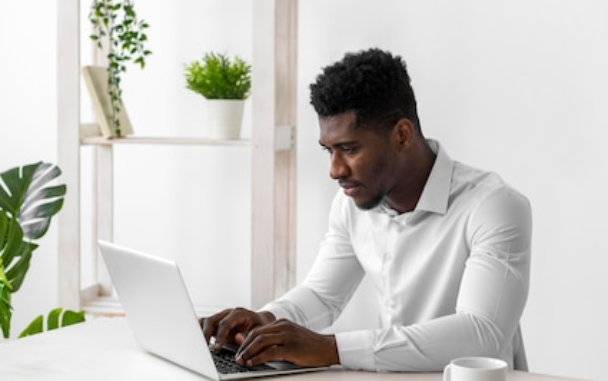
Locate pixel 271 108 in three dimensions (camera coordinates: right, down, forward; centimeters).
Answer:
(-10, -24, 336)

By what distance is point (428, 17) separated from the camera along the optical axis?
346 centimetres

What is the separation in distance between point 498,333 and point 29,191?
1731 millimetres

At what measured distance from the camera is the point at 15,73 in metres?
4.04

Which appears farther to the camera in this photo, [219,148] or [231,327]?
[219,148]

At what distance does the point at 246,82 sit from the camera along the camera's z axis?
139 inches

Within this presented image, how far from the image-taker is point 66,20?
348 cm

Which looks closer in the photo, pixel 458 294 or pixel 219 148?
pixel 458 294

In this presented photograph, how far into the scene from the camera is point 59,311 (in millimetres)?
3352

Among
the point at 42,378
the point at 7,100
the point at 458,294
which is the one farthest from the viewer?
the point at 7,100

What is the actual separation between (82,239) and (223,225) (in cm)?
53

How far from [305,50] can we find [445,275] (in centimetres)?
140

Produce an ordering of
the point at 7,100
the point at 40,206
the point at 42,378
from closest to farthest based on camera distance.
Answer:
the point at 42,378 → the point at 40,206 → the point at 7,100

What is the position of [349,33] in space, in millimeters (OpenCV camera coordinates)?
(141, -482, 3560)

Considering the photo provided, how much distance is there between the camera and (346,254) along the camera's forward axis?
2.61m

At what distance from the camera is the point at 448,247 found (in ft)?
7.85

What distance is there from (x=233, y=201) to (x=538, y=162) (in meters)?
1.01

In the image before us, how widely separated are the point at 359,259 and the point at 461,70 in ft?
3.44

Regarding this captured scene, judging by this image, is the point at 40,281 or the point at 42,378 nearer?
the point at 42,378

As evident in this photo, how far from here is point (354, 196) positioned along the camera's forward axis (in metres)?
2.40

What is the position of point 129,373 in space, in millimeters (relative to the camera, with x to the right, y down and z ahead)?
(-307, 321, 2044)

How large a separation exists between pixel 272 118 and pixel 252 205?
0.26m

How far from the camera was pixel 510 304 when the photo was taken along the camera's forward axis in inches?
86.4
